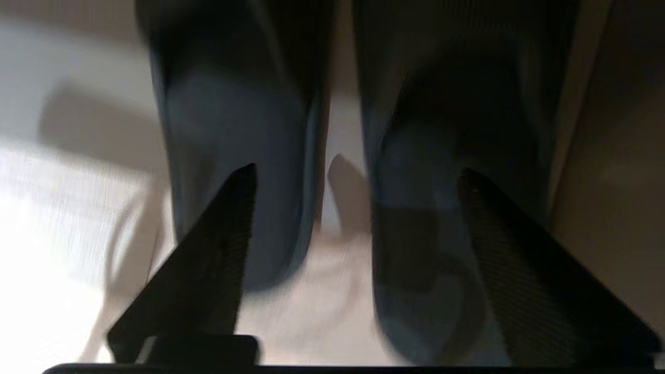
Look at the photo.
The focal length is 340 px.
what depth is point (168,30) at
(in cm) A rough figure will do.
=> ~17 cm
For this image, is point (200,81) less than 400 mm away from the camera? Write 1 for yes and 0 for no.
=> 1
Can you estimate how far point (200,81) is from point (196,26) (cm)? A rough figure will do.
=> ~3 cm
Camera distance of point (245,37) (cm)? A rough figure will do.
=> ~17 cm
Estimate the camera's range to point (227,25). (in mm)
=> ~173 mm
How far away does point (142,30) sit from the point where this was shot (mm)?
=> ~176 mm
